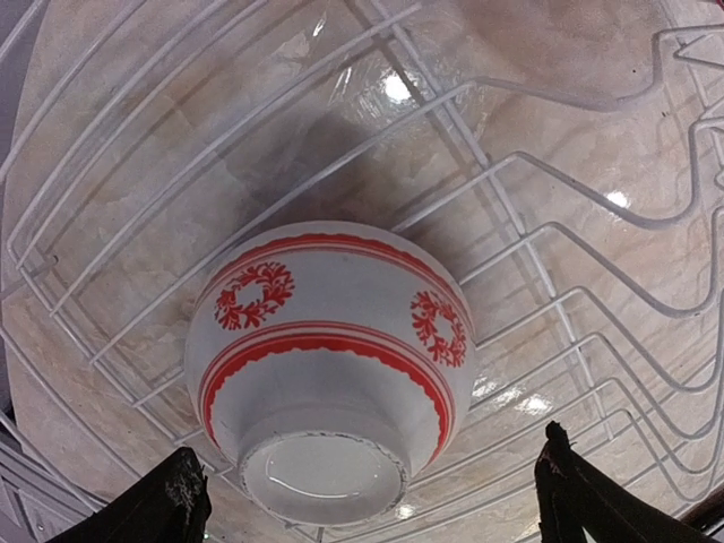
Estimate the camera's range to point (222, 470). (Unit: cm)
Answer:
About 21.6 cm
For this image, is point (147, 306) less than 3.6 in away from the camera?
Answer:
Nope
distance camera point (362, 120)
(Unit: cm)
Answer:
About 14.7 cm
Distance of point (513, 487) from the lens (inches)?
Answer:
About 8.8 in
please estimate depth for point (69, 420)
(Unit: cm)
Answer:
About 20.7 cm
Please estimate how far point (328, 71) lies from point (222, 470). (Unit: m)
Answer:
About 0.225 m
